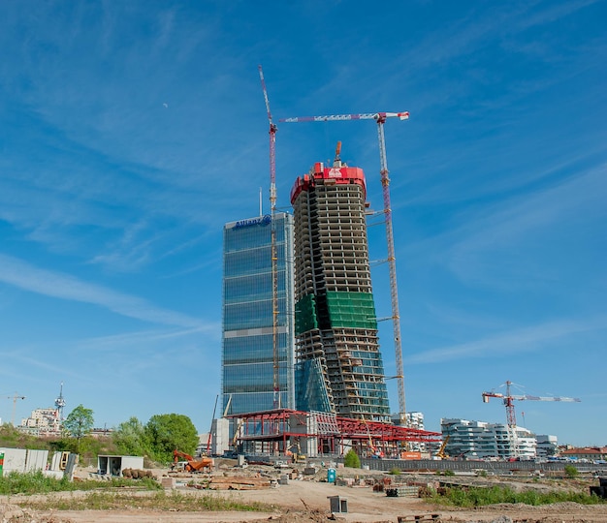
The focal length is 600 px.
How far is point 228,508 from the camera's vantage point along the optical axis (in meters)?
42.4

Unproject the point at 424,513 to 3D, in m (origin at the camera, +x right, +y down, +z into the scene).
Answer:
(8.42, 17.61, 41.50)

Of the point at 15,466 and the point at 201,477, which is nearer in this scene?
the point at 15,466

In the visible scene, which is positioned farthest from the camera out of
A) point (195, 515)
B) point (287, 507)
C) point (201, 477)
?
point (201, 477)

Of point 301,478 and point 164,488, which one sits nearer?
point 164,488

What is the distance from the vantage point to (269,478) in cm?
6725

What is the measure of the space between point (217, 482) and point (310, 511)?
698 inches

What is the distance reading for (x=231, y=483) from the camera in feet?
190

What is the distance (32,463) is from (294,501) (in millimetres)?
27723

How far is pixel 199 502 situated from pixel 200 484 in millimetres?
14067

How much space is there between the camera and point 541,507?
149ft

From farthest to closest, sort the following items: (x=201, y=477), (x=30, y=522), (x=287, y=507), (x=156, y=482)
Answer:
(x=201, y=477), (x=156, y=482), (x=287, y=507), (x=30, y=522)

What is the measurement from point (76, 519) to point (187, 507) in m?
9.39

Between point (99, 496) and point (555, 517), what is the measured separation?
31.9 m

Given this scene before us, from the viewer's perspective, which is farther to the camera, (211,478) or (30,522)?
(211,478)

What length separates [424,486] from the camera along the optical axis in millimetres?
59375

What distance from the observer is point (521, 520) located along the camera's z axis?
121 feet

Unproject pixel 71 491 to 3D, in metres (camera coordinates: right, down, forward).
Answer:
(-18.05, 17.90, 46.25)

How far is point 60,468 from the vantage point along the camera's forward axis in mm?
63250

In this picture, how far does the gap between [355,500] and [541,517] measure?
17.3 m

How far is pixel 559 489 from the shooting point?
59.4 meters

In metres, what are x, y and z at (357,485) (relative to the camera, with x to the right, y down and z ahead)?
(6.16, 25.69, 68.12)

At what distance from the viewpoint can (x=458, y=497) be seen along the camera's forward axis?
5019 cm
